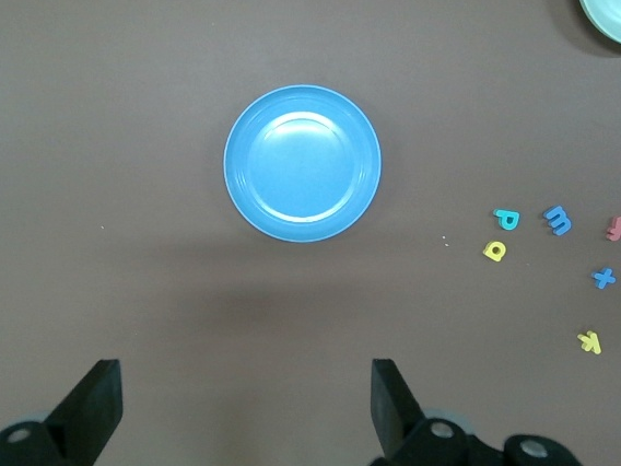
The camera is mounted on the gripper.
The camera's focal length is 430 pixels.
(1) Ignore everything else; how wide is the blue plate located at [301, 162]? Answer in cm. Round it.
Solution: roughly 20 cm
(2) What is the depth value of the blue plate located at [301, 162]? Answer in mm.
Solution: 551 mm or so.
